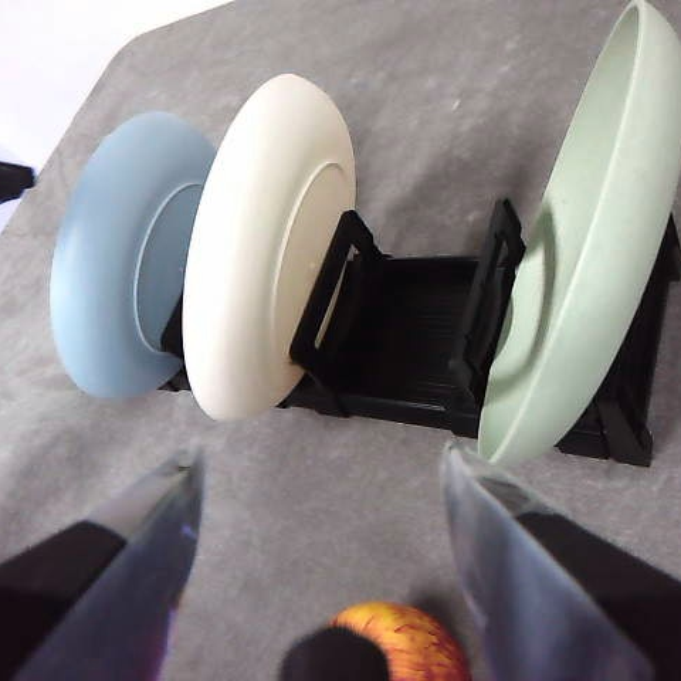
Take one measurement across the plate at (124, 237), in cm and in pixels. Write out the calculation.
Actual size ≈ 17.3 cm
Edges: (104, 395), (147, 112)
Size in the image = sqrt((147 - 104)^2 + (395 - 112)^2) = 286 px
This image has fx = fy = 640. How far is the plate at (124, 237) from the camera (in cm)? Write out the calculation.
Depth = focal length * actual size / size in the image = 640 * 17.3 / 286 = 38.7 cm
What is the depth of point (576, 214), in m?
0.34
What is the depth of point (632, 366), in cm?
27.0
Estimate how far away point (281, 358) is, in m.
0.35
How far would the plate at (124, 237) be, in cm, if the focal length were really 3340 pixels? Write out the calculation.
Depth = focal length * actual size / size in the image = 3340 * 17.3 / 286 = 202.0 cm
